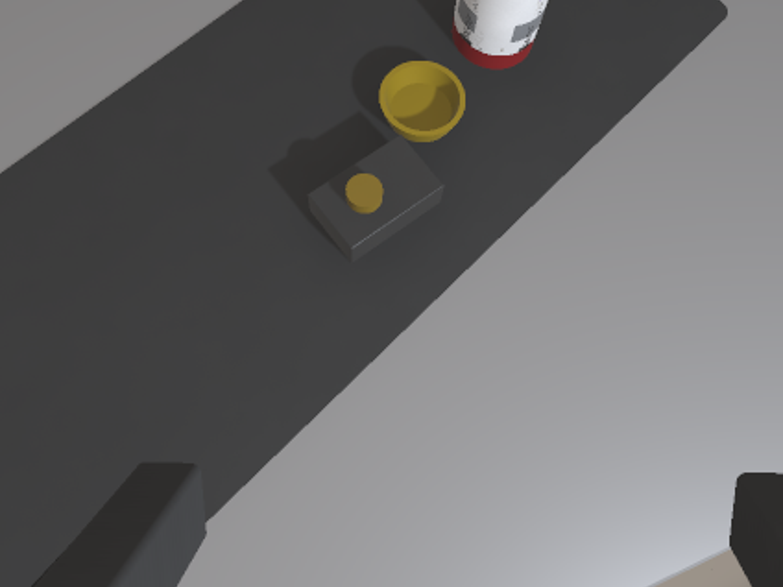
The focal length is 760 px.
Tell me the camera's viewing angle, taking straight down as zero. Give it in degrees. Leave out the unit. 18
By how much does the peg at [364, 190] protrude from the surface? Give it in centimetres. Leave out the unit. 0.9
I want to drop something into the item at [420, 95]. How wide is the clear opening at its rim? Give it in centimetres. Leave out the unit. 4.6
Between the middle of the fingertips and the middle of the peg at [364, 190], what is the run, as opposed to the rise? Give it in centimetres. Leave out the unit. 18.2
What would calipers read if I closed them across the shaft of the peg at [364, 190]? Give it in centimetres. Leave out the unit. 2.1
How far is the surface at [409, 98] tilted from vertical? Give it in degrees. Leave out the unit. 89
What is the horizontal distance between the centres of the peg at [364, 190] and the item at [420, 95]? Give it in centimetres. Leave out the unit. 7.9
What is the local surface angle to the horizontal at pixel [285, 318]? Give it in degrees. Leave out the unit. 0
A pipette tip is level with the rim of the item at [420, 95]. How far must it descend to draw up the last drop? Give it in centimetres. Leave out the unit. 1.4
